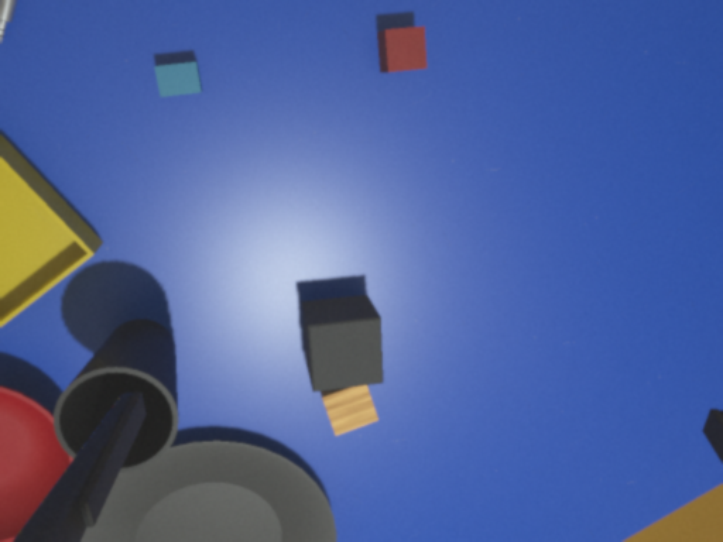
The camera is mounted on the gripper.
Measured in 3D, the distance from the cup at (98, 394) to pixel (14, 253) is 108 millimetres.
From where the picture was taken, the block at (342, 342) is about 433 millimetres away.
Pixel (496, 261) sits 492 millimetres from the camera.
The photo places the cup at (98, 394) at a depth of 417 millimetres.
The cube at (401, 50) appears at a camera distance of 408 millimetres.
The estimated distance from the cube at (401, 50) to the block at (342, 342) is 194 millimetres.
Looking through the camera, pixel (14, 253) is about 422 millimetres away.
